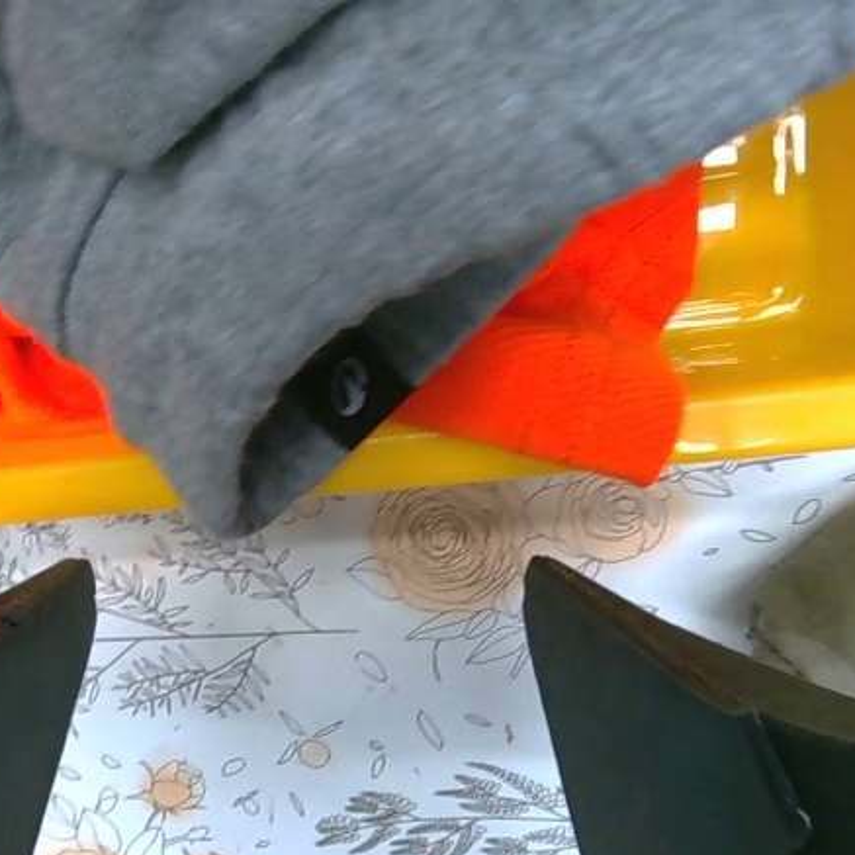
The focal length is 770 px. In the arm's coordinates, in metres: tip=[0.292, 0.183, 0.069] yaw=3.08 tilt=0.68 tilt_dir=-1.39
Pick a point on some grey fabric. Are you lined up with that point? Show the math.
Grey fabric: at (848, 621)
Spot straight below the gripper: (352, 505)
Gap right in the image ≈ 0.106 m
Gap up in the image ≈ -0.012 m
Image right, in the arm's axes = (cos(yaw), sin(yaw)) = (cos(3.08), sin(3.08)) = (-0.998, 0.062)
Image up, in the arm's axes = (-sin(yaw), cos(yaw)) = (-0.062, -0.998)
Move = gap right × image right + gap up × image up = 0.106 × (-0.998, 0.062) + (-0.012) × (-0.062, -0.998) = (-0.105, 0.019) m
New position = tip + move = (0.292, 0.183) + (-0.105, 0.019) = (0.187, 0.202) m
Distance to move = √((-0.105)² + 0.019²) = 0.107 m
Lined up (within 0.02 m)? 0.107 ≥ 0.02, so no
